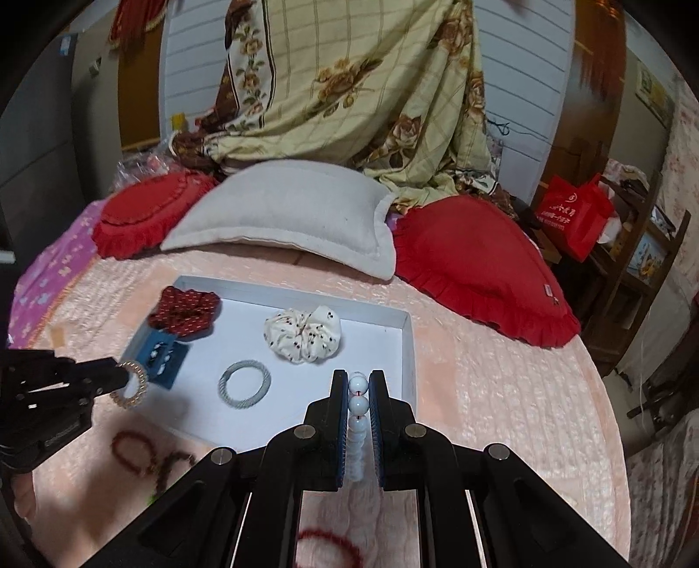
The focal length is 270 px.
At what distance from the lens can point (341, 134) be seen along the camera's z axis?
66.4cm

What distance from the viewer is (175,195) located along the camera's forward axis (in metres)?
0.434

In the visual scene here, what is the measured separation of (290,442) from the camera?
0.227 feet

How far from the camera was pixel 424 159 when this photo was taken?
785mm

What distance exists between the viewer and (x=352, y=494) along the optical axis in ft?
0.683

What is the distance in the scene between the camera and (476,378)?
31.6 centimetres

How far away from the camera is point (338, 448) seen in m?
0.072

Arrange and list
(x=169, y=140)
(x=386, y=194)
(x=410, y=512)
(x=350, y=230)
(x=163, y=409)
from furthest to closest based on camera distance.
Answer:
(x=169, y=140) > (x=386, y=194) > (x=350, y=230) > (x=163, y=409) > (x=410, y=512)

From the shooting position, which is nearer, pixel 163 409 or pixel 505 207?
pixel 163 409

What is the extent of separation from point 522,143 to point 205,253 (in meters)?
1.186

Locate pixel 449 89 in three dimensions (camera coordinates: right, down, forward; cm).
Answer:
(31.3, -70.9, 60.4)

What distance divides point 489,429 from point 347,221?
346 millimetres

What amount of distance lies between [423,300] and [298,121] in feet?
2.487

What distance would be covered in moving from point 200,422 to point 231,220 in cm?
31.3

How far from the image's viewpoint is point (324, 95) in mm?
664

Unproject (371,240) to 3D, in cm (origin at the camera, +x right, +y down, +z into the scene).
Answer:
(2.9, -10.4, 39.4)

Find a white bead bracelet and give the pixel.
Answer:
(357,405)
